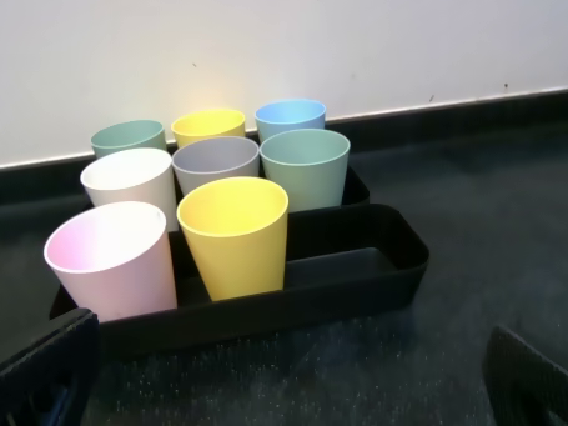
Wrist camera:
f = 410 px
- How far off is the surface at (146, 101) from the surface at (426, 394)? Round it. Reply in plain English.
- Straight-line distance, the surface at (426, 394) to the surface at (146, 101): 43 cm.
- Work out how far the surface at (81, 85) is from the camera's viewpoint. Round it. Use a full sentence.
- The distance between the lens and the surface at (81, 85) is 47 cm.
- Estimate the distance between the camera and the surface at (146, 101). Round it. Use a full sentence.
- The range from the camera to the surface at (146, 101) is 49 cm.
- What's the distance between the surface at (81, 85) and the surface at (125, 20)? Round it. Use a full sentence.
- The segment joining the surface at (81, 85) and the surface at (125, 20) has a length of 9 cm.
- What's the depth to the surface at (316, 270)? Round it. Use a full sentence.
- The camera depth at the surface at (316, 270) is 35 cm.
- how far away is the surface at (125, 20) from the camera in this shot
Round it. Use a full sentence.
- The depth of the surface at (125, 20) is 44 cm.
